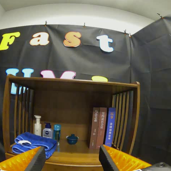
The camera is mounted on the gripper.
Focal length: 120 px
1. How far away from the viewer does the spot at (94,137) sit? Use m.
About 0.562 m.
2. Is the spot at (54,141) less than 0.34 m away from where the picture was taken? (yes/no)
no
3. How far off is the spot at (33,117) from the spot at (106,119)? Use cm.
Straight line: 47.5 cm.
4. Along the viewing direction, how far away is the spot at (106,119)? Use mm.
It's roughly 587 mm from the lens.
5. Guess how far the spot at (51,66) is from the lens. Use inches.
I'd estimate 45.4 in.
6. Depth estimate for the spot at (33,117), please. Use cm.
Looks like 69.7 cm.
